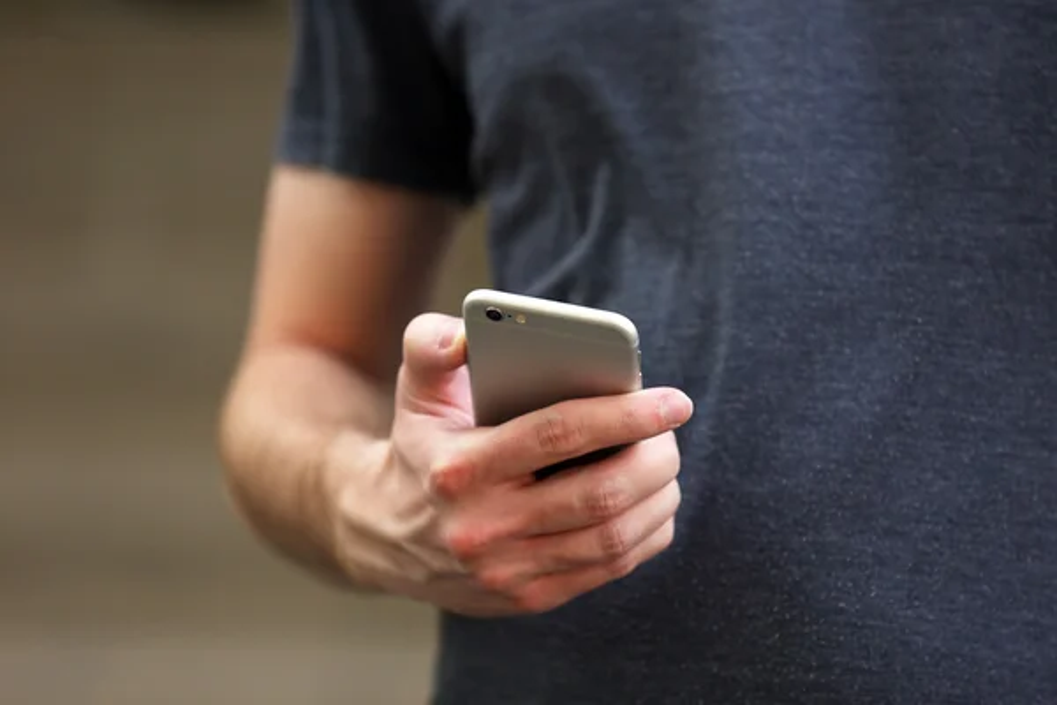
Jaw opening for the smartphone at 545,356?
0.07 m
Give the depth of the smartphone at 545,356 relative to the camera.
0.71 m
